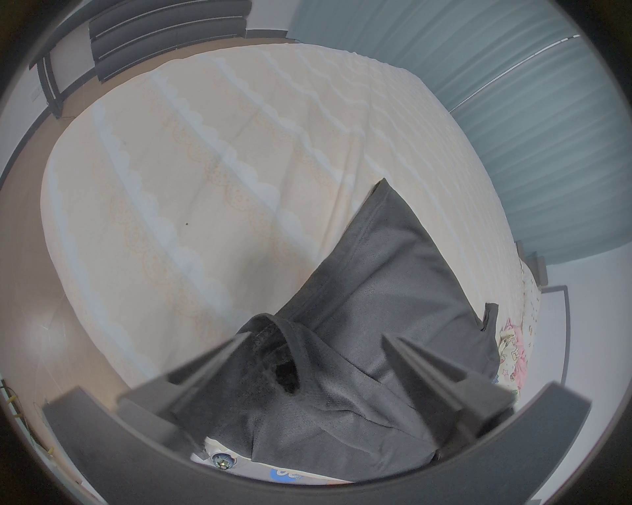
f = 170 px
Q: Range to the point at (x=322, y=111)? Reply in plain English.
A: In camera coordinates, the point at (x=322, y=111) has a depth of 7.3 in.
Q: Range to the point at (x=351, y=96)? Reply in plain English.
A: In camera coordinates, the point at (x=351, y=96) has a depth of 8.8 in.
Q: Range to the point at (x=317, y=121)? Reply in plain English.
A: In camera coordinates, the point at (x=317, y=121) has a depth of 6.9 in.
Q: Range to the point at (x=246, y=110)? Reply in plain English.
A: In camera coordinates, the point at (x=246, y=110) has a depth of 5.5 in.
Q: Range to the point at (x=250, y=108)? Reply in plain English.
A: In camera coordinates, the point at (x=250, y=108) has a depth of 5.6 in.
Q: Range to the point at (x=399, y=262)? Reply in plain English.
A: In camera coordinates, the point at (x=399, y=262) has a depth of 6.6 in.
